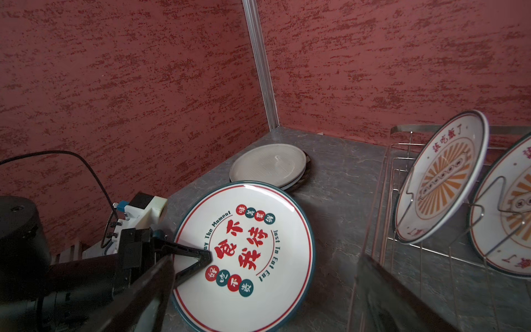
Along the gripper's pointing direction, the dish rack located at column 482, row 300 lies ahead of the fingertips by 6 centimetres.
The forward offset of the white plate located at column 246, row 294 from the gripper's fingertips along the gripper's axis is 8 centimetres.
To line the gripper up with the white plate located at column 246, row 294, it should move 2 centimetres left and 16 centimetres down.
Before approaching the dish rack located at column 482, row 300, the arm must first move 26 centimetres right and 15 centimetres down.
